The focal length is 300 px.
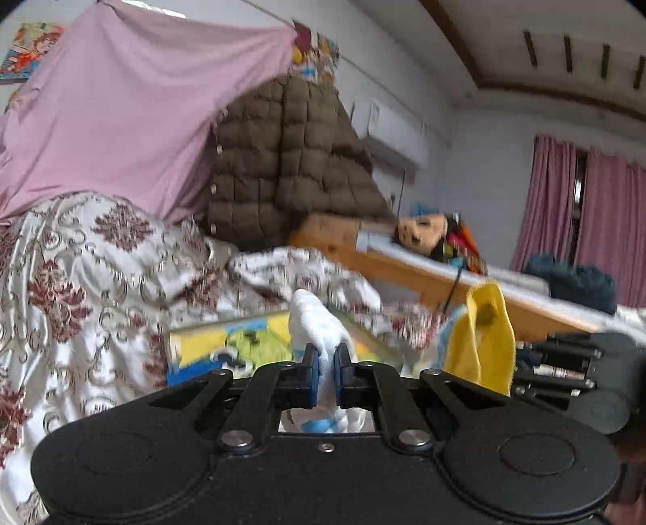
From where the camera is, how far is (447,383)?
87 millimetres

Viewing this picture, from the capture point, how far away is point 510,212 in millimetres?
2557

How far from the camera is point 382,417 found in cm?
7.1

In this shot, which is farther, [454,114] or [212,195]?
[454,114]

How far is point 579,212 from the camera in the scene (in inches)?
81.71

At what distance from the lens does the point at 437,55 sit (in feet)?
6.293

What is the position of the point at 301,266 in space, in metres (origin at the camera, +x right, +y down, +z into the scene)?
(-0.066, -0.037, 0.803)

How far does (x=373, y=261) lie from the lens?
764mm

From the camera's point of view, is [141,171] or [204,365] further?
[141,171]

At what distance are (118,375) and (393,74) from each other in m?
2.422

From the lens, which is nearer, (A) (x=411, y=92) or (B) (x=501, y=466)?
(B) (x=501, y=466)

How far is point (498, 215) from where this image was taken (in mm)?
2629

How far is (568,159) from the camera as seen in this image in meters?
2.051

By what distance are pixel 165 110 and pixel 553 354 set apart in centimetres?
128.5

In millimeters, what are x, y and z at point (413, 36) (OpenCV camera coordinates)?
(681, -1908, 1727)

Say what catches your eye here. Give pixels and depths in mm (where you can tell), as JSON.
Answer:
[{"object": "brown quilted jacket", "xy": [282, 161], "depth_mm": 907}, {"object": "floral bedspread", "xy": [81, 282], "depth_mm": 467}, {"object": "white quilted cloth", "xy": [313, 325], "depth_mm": 140}, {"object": "yellow sock", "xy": [484, 335]}, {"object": "doll", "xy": [427, 234], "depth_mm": 826}]

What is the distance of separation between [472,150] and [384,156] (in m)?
1.449

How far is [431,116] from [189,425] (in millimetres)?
3002
